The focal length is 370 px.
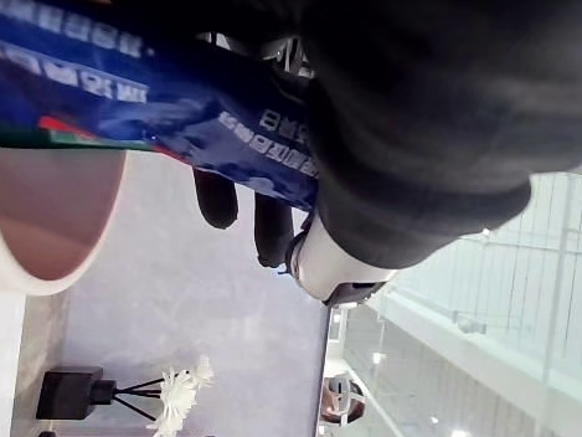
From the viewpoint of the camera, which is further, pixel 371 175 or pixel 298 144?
pixel 298 144

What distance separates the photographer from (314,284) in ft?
0.328

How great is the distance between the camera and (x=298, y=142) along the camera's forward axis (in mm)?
97

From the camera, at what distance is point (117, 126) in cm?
9.3

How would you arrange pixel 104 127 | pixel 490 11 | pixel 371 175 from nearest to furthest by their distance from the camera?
pixel 490 11
pixel 371 175
pixel 104 127

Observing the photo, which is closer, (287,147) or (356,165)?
(356,165)

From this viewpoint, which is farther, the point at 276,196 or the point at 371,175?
the point at 276,196

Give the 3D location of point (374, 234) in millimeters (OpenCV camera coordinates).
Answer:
(17, 3, 73)

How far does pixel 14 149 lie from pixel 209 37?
0.196 ft

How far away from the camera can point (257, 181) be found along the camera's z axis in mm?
100

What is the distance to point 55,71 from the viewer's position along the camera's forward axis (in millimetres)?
90

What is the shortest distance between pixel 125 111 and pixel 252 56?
0.115 feet

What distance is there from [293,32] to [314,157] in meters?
0.035

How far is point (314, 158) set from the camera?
0.073 metres

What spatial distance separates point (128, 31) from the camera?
85 mm

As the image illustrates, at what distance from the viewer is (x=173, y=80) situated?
0.297 ft

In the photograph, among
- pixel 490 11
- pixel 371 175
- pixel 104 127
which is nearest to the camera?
pixel 490 11

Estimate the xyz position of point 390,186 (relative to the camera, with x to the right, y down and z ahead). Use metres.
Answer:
(0.018, -0.006, 0.065)

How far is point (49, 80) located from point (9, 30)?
12 mm

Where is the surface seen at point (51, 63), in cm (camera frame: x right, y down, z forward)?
(-5.5, -3.5, 8.9)

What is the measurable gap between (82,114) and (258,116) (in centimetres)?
4.2

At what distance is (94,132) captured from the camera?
95mm
